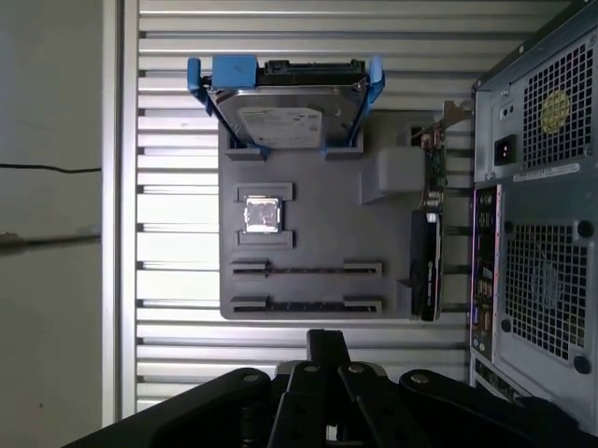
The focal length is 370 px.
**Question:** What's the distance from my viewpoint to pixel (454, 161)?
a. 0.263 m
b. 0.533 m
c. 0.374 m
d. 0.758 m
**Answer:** c

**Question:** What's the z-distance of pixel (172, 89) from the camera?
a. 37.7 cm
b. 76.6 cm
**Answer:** a

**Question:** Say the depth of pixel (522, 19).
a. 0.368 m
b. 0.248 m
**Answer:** a

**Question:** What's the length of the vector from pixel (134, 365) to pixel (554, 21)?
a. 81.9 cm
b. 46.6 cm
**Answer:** b

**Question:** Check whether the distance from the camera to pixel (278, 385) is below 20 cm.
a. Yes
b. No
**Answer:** a

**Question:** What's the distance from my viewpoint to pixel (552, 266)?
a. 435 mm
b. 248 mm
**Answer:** b

